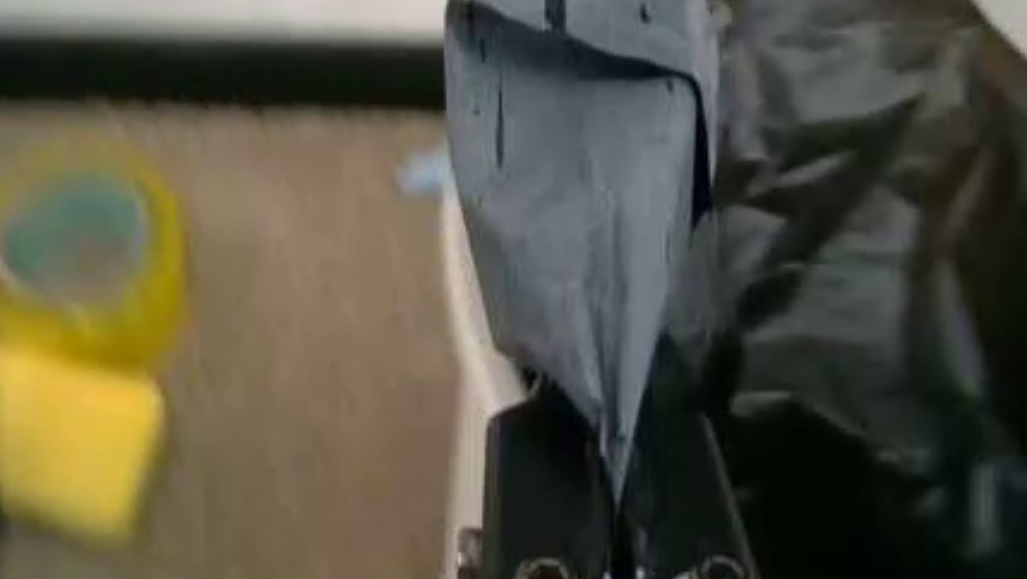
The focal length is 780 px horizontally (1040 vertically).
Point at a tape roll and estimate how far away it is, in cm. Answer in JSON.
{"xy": [70, 246], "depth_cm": 48.4}
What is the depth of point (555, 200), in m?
0.106
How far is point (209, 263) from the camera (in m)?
0.519
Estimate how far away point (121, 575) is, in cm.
41.4
